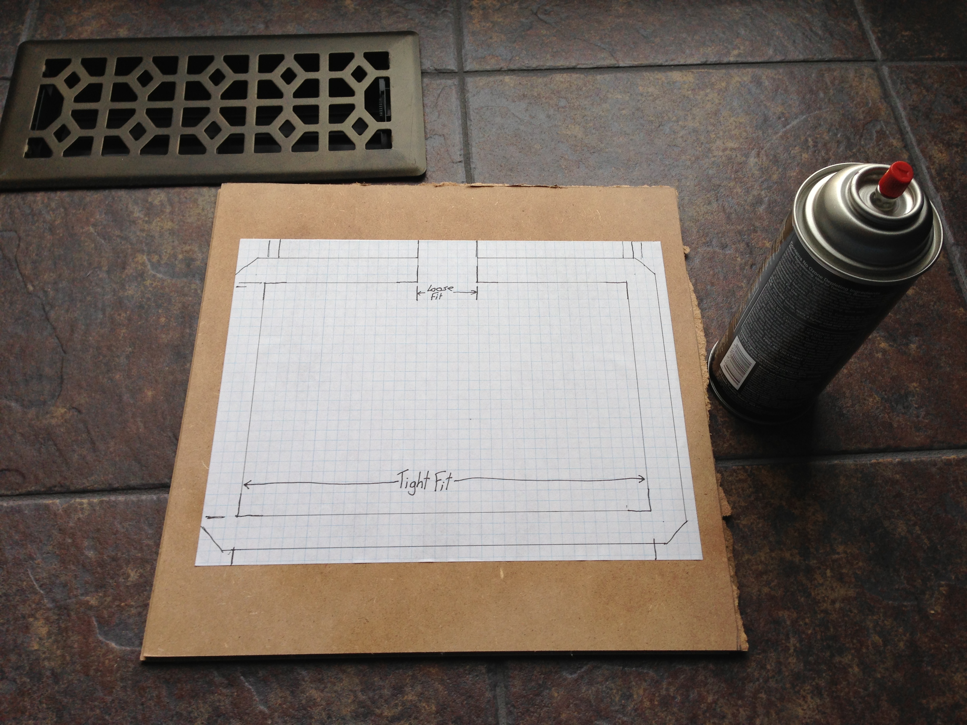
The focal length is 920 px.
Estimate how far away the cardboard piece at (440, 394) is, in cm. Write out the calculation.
Endpoints: (144, 632), (744, 632)
Real size ≈ 36.5 cm
Apparent size = 744 − 144 = 600 px
Depth = focal length × real size / apparent size = 920 × 36.5 / 600 = 56.0 cm
